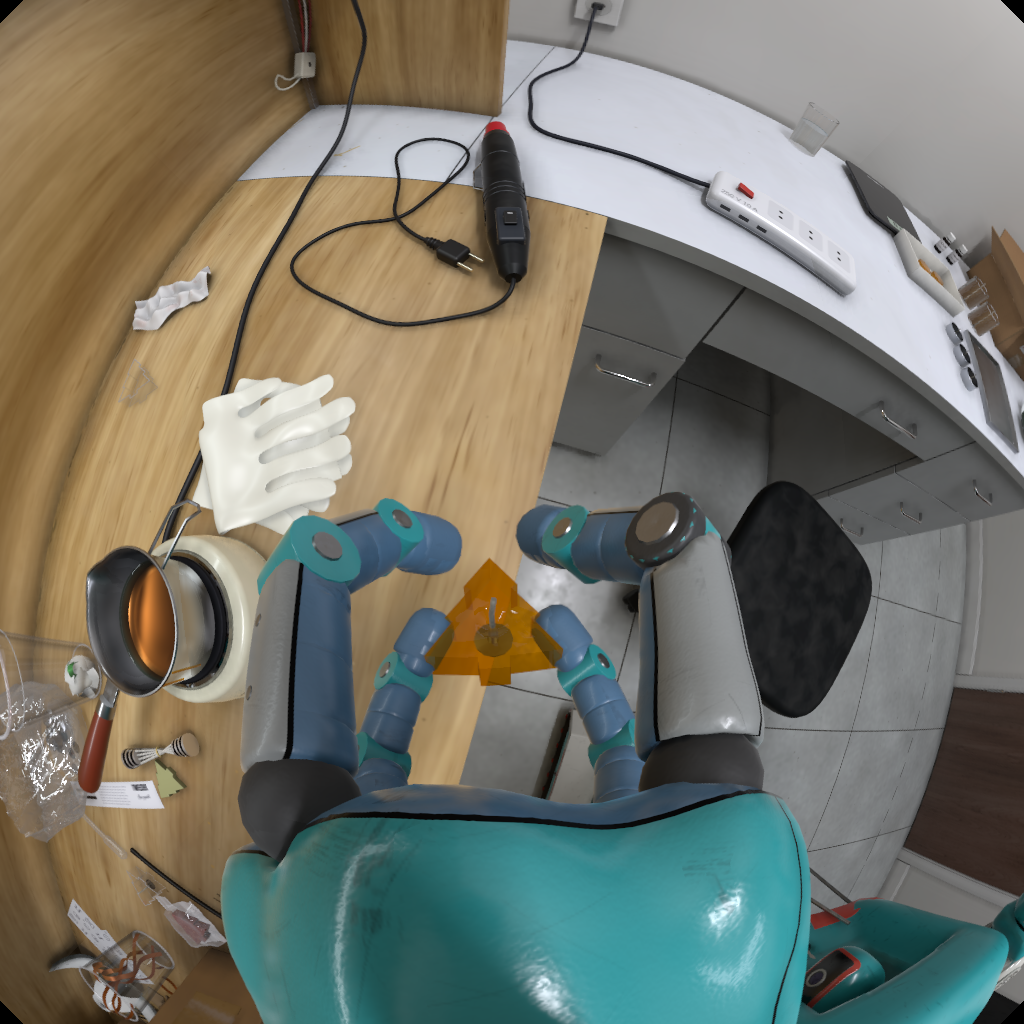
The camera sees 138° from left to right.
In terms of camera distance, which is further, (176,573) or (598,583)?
(598,583)

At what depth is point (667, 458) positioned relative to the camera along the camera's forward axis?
3.703 feet

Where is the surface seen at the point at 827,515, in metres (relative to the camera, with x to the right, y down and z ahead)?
(0.602, 0.007, 0.660)

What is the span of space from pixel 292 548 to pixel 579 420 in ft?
2.879

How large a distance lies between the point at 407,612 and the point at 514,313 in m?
0.249

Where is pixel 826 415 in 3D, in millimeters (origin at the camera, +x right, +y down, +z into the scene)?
(825, -253, 888)

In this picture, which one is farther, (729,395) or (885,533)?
(729,395)

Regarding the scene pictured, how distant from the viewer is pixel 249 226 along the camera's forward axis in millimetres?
338

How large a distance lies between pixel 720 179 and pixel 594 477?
80.6 centimetres

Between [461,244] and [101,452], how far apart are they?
406 millimetres

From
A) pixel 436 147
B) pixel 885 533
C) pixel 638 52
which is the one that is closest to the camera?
pixel 436 147

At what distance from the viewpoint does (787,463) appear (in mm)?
1044

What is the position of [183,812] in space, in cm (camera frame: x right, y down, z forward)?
(-28.8, 26.3, 22.7)

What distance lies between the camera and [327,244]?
33.5 cm

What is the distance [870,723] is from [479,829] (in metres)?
1.782

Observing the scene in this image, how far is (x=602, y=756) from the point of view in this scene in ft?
0.326

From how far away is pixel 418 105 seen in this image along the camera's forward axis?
39.2cm

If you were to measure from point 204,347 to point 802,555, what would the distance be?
903 millimetres

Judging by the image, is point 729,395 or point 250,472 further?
point 729,395

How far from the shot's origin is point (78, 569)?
0.258 m

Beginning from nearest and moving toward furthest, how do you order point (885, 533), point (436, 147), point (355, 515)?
1. point (355, 515)
2. point (436, 147)
3. point (885, 533)

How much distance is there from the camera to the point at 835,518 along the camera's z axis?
3.092ft

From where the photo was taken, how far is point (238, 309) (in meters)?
0.316
